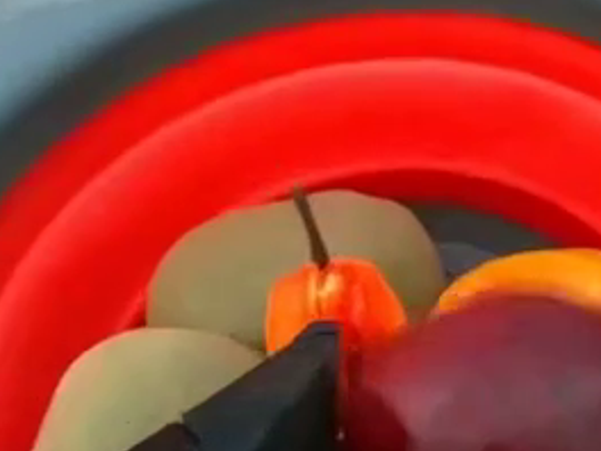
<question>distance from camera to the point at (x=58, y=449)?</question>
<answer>129 millimetres.</answer>
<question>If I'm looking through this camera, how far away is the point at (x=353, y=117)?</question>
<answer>189 millimetres.</answer>
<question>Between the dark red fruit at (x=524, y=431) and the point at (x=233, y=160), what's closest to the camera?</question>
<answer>The dark red fruit at (x=524, y=431).</answer>
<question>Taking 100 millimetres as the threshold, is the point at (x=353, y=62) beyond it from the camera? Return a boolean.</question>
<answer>True</answer>
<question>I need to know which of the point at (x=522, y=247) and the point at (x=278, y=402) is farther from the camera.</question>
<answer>The point at (x=522, y=247).</answer>
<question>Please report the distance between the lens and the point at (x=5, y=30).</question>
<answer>177 millimetres.</answer>
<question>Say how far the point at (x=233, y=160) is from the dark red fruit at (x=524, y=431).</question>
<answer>126 millimetres.</answer>
